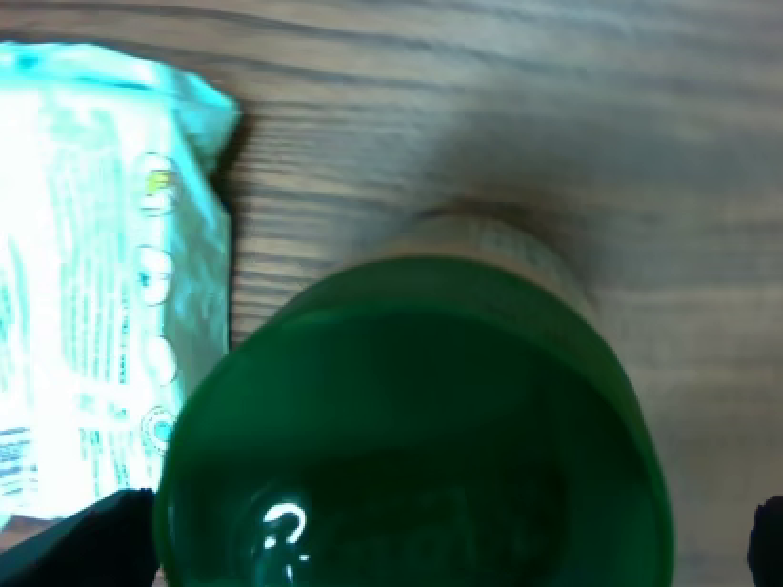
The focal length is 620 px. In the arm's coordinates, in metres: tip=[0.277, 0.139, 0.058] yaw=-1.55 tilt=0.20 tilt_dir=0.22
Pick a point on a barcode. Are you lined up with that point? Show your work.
Barcode: at (10, 464)
Where the gripper would land: (470, 375)
Offset right in the picture ≈ -0.113 m
Offset up in the picture ≈ -0.019 m
Picture right, in the arm's axes = (cos(yaw), sin(yaw)) = (cos(-1.55), sin(-1.55)) = (0.021, -1.000)
Picture up, in the arm's axes = (-sin(yaw), cos(yaw)) = (1.000, 0.021)
Move = offset right · picture right + offset up · picture up = -0.113 · (0.021, -1.000) + (-0.019) · (1.000, 0.021) = (-0.021, 0.113) m
Goal = tip + move = (0.277, 0.139) + (-0.021, 0.113) = (0.256, 0.252) m
Distance to move = √((-0.021)² + 0.113²) = 0.115 m
Lined up (within 0.02 m)? 0.115 ≥ 0.02, so no
